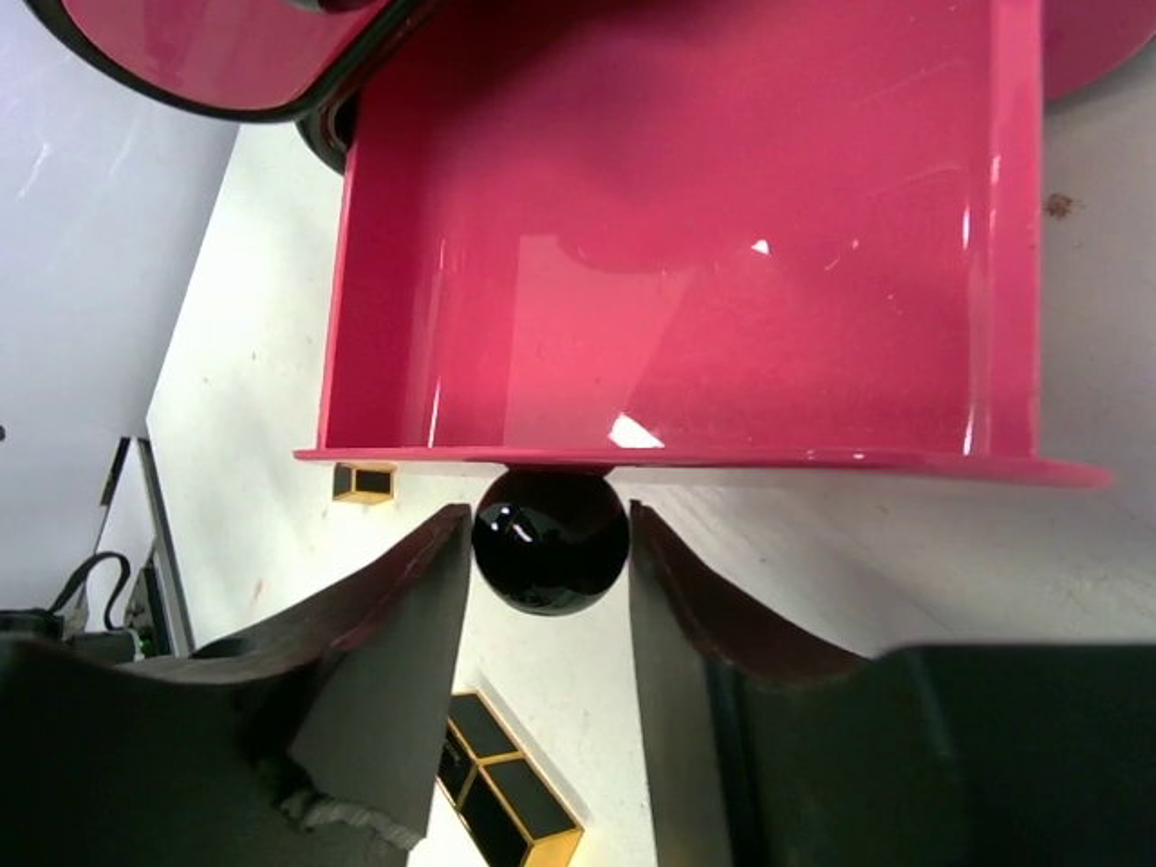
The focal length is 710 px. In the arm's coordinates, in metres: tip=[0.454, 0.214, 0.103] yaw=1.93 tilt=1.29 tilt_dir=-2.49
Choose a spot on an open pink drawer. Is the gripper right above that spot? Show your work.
Open pink drawer: pixel (687, 235)
Going straight down, the gripper lands at: (548, 522)
Offset right in the picture ≈ 0.031 m
Offset up in the picture ≈ 0.060 m
Picture right, in the arm's axes = (cos(yaw), sin(yaw)) = (cos(1.93), sin(1.93)) = (-0.352, 0.936)
Picture up, in the arm's axes = (-sin(yaw), cos(yaw)) = (-0.936, -0.352)
Move = offset right * picture right + offset up * picture up = 0.031 * (-0.352, 0.936) + 0.060 * (-0.936, -0.352) = (-0.067, 0.008) m
Goal = tip + move = (0.454, 0.214) + (-0.067, 0.008) = (0.387, 0.222) m
Length of the move = sqrt((-0.067)^2 + 0.008^2) = 0.067 m
Lined up (within 0.02 m)? 0.067 >= 0.02, so no
